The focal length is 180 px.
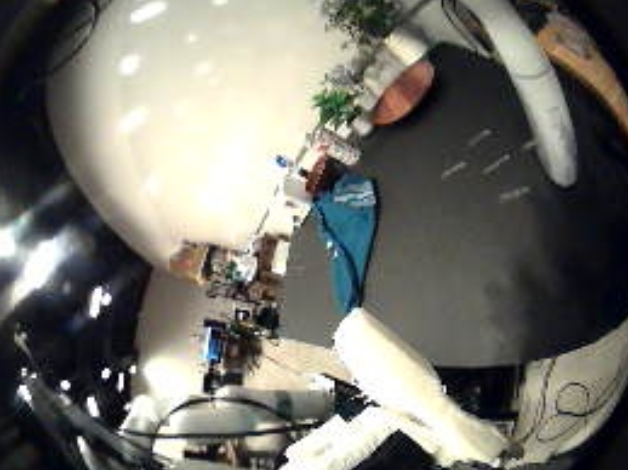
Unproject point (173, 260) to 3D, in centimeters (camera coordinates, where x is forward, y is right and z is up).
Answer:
(203.5, -182.6, -32.0)

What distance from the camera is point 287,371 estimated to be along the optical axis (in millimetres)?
2273

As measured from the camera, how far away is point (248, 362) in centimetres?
369.6

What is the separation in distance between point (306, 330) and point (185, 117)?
4.443 feet

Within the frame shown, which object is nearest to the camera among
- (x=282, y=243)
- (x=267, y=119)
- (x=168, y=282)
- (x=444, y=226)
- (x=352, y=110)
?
(x=444, y=226)

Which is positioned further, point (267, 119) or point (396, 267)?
point (267, 119)

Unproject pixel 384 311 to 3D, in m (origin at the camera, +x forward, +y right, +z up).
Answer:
(0.333, 0.138, -0.152)

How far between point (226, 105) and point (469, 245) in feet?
3.945

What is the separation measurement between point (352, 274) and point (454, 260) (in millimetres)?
235

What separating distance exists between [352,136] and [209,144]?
93.0 centimetres

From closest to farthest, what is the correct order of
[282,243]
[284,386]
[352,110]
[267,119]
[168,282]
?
[352,110], [267,119], [282,243], [284,386], [168,282]

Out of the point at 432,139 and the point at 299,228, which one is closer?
the point at 432,139

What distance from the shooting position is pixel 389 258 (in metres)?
0.371

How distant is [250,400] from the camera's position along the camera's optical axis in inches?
14.02

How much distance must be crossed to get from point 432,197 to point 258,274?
5.184 feet

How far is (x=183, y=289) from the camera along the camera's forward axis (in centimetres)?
414.3

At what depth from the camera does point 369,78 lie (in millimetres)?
528

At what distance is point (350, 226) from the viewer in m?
0.511

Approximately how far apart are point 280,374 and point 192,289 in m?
3.292

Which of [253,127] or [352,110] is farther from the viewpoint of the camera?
[253,127]

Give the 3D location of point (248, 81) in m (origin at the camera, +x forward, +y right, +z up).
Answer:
(0.723, -0.336, 0.769)

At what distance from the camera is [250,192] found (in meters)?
1.411

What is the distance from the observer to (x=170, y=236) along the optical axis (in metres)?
2.253
